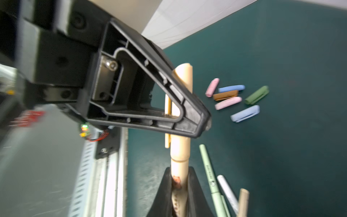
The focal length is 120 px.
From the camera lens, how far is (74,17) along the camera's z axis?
6.4cm

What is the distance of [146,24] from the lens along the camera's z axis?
117 mm

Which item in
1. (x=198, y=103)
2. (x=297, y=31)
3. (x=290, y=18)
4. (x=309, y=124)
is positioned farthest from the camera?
(x=290, y=18)

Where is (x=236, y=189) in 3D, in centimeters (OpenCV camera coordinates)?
(9.3, 13.2, 20.3)

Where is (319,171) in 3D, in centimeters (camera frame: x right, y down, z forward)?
(21.3, 9.7, 18.6)

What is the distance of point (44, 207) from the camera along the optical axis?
0.930ft

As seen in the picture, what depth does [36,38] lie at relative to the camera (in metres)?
0.060

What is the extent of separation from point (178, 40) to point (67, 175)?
609 millimetres

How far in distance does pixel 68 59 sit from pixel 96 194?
0.996 ft

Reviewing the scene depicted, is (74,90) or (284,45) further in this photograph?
(284,45)

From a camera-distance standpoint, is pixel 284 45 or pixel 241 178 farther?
pixel 284 45

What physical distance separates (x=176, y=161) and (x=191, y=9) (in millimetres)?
612

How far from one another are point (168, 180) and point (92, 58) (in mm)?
91

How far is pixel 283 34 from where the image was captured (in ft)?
1.237

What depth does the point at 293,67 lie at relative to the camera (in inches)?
11.85

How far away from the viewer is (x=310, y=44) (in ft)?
1.067

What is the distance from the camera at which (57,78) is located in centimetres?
7.5
